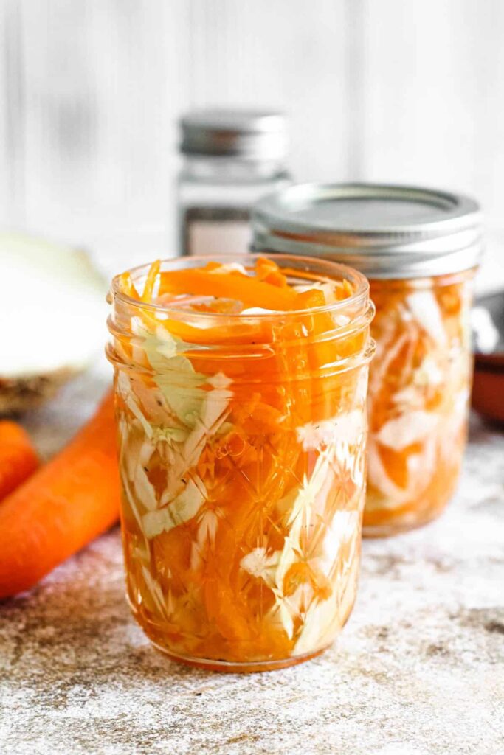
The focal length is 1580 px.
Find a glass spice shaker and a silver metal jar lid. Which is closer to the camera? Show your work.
Glass spice shaker: pixel (226, 177), depth: about 64.2 cm
Silver metal jar lid: pixel (372, 226), depth: about 45.4 cm
Depths: 45.4 < 64.2
Closer to the camera: silver metal jar lid
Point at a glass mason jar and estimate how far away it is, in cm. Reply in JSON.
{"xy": [240, 467], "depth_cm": 38.5}
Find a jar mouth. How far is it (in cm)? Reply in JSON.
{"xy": [248, 259], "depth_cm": 43.1}
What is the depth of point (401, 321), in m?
0.452
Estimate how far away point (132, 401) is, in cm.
39.5
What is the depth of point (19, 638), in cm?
42.1
